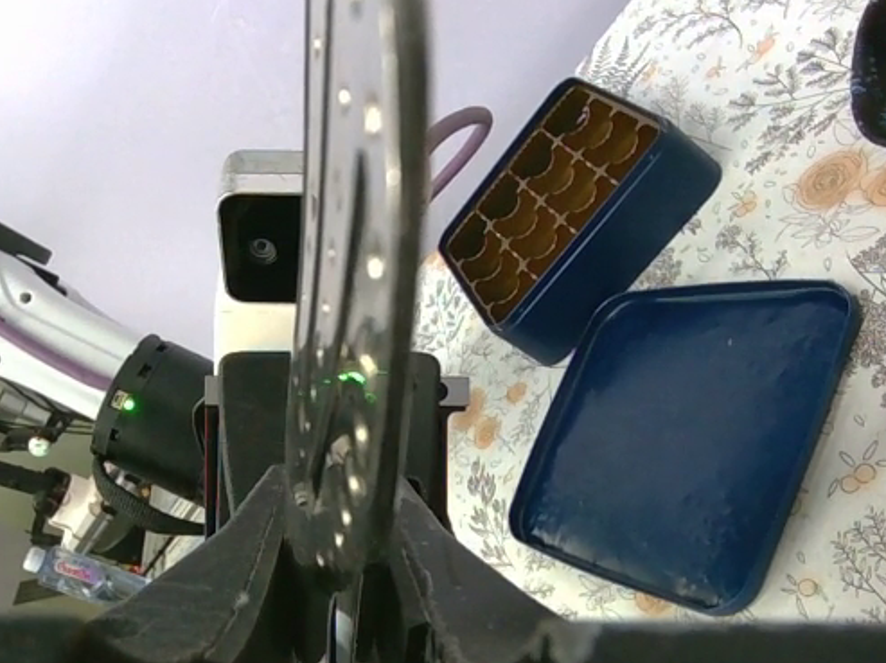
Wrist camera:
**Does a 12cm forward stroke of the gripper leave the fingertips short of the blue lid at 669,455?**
Yes.

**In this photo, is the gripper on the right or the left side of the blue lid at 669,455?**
Left.

